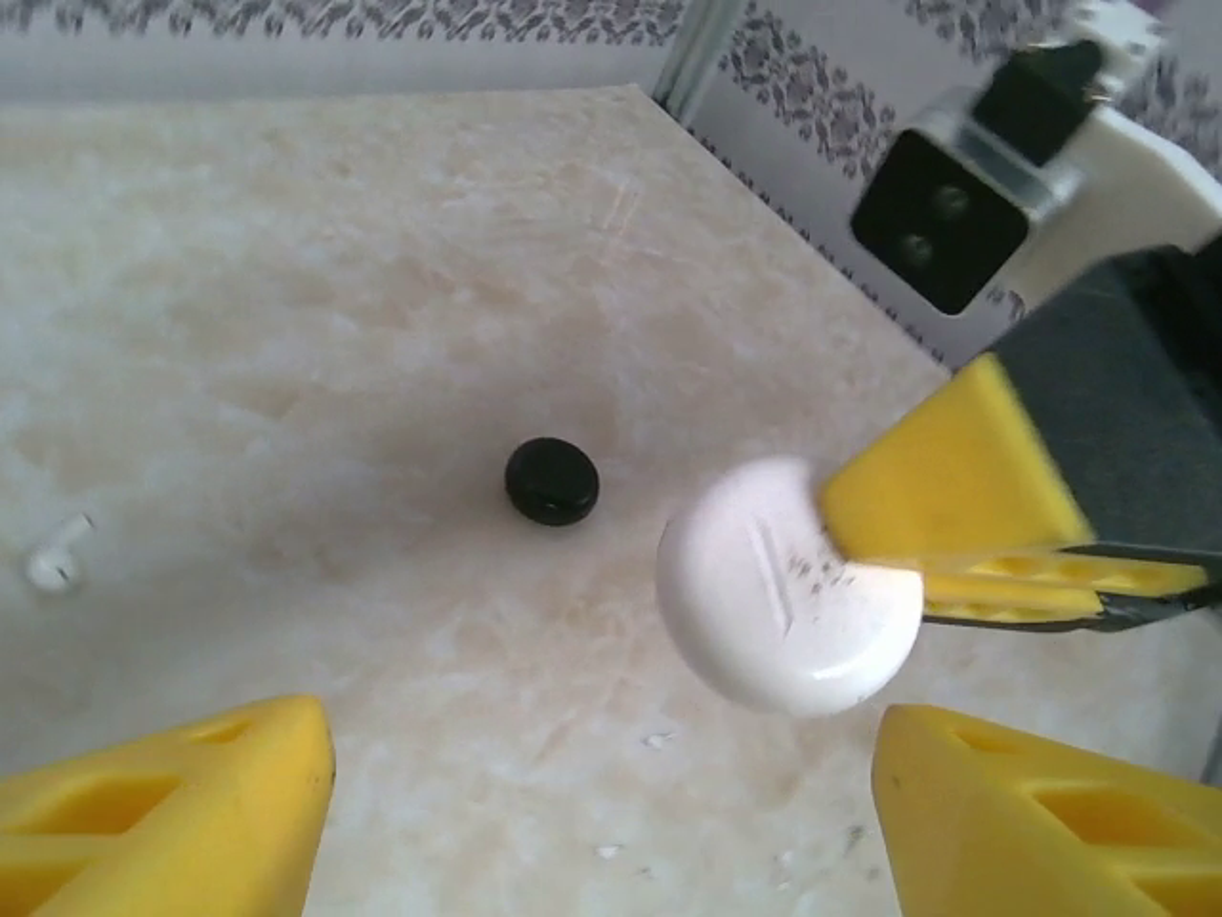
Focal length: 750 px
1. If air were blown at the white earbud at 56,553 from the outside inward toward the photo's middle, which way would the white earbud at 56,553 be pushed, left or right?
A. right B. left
A.
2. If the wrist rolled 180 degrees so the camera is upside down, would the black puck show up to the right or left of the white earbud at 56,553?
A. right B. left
B.
